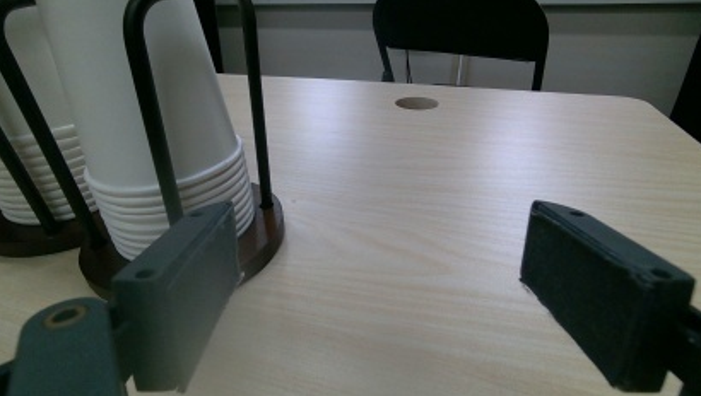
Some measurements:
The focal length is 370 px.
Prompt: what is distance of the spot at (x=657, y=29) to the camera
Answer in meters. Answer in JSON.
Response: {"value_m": 1.23}

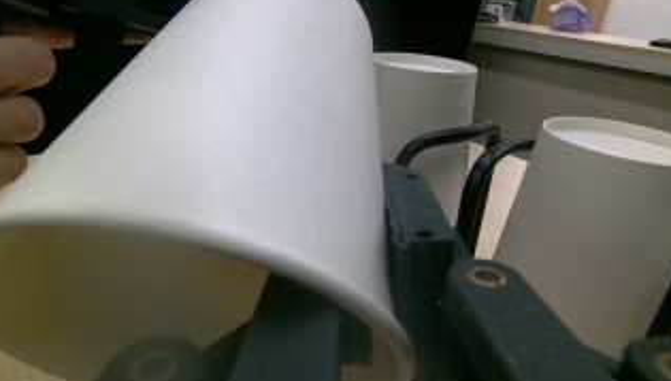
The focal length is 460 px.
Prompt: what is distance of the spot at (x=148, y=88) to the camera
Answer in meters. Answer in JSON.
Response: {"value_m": 0.08}

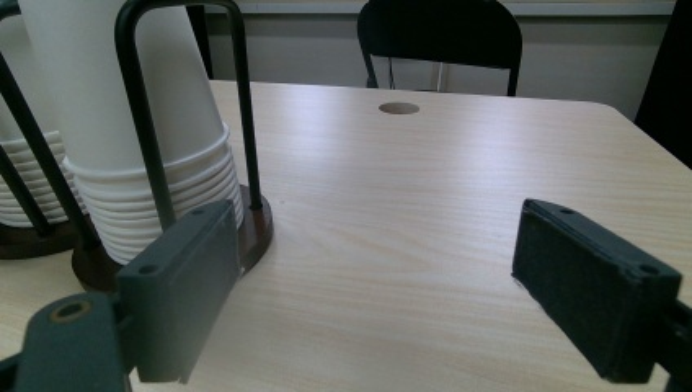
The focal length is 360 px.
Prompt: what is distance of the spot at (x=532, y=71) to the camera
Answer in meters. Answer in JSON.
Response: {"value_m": 1.38}

